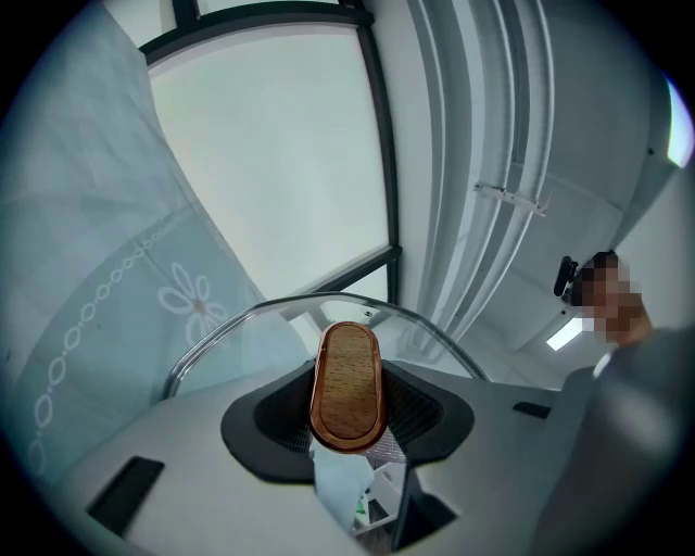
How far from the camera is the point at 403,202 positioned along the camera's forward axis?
111.9 centimetres

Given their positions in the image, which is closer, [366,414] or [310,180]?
[366,414]

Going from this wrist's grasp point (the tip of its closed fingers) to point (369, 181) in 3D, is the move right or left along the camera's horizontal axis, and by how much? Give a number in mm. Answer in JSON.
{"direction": "right", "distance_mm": 153}

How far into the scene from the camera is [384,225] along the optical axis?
4.265ft

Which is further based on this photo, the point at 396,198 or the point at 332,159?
the point at 396,198

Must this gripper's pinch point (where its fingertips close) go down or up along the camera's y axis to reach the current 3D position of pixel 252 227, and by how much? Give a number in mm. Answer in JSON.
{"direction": "up", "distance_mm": 342}

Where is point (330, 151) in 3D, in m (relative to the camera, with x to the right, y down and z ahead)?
(-0.089, -0.733, 0.795)

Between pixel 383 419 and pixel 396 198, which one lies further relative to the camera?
pixel 396 198

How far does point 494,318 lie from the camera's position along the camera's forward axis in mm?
2218

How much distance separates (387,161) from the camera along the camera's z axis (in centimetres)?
95.0

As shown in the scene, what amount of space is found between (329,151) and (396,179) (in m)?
0.526

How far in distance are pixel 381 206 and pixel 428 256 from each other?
547 mm

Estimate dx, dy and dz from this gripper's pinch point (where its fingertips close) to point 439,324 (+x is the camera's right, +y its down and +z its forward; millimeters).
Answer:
(1100, 480, 1658)

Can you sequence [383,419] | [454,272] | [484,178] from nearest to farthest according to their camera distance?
[383,419], [484,178], [454,272]

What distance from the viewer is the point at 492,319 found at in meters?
2.271

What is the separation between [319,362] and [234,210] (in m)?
0.935

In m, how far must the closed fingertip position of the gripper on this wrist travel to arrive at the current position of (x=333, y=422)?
0.050

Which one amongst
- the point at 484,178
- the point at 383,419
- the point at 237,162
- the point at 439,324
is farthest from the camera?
the point at 439,324

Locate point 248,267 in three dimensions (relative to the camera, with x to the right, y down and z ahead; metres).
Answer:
(-0.600, -0.073, 0.916)

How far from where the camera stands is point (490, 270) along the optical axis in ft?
3.141

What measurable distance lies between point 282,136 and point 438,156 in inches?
34.06

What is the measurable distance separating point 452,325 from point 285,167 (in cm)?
205.4

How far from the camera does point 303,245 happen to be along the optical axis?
103.9cm

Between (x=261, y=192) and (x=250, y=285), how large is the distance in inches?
20.33

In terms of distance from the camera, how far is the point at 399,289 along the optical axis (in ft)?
5.861

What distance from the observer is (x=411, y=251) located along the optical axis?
1.315 meters

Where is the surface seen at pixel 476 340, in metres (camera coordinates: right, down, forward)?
(2.332, 1.096, 2.394)
